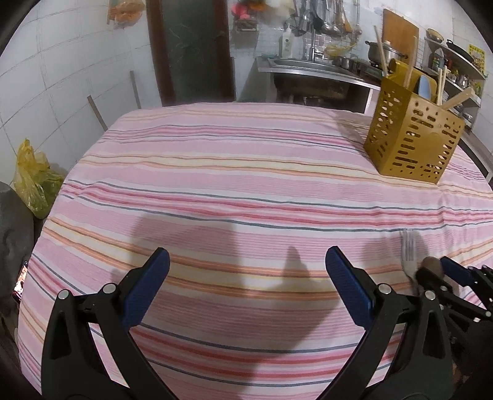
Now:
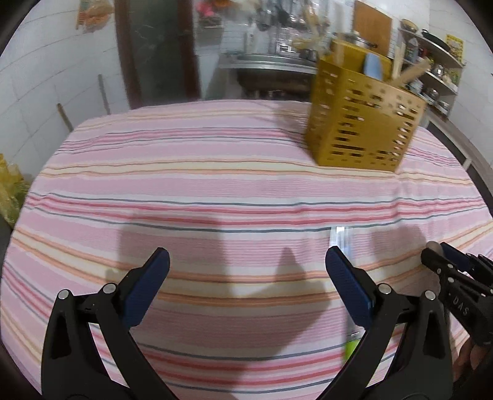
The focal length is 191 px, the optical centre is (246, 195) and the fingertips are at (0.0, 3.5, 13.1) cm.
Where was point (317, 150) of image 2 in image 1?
[380, 160]
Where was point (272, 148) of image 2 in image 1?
[344, 155]
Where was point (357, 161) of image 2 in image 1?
[411, 172]
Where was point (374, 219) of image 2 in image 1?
[426, 224]
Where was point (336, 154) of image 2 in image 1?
[397, 165]
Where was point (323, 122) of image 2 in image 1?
[388, 135]
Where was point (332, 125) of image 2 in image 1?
[396, 139]
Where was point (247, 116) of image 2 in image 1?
[313, 122]
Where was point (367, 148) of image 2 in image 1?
[419, 161]
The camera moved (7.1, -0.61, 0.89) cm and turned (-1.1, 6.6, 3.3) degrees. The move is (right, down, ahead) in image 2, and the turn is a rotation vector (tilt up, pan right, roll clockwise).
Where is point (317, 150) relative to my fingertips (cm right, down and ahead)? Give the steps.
Match in image 1: (380, 160)
Lens distortion: too large to triangulate
Depth by eye ≈ 22.9 cm
Right of the camera ≈ 9.2 cm
Down from the camera ≈ -5.8 cm
Offset = (right, down, depth) − fingertips = (9.2, -5.8, 22.9) − (0.0, 3.5, 13.1) = (9.2, -9.3, 9.8) cm
Would closing now pinch that exact spot? no
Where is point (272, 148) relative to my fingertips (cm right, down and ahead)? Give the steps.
Match in image 1: (344, 155)
Lens distortion: too large to triangulate
Depth by eye ≈ 24.8 cm
Right of the camera ≈ 3.5 cm
Down from the camera ≈ -6.3 cm
Offset = (right, down, depth) − fingertips = (3.5, -6.3, 24.8) − (0.0, 3.5, 13.1) = (3.5, -9.8, 11.7) cm
Would closing now pinch that exact spot? no
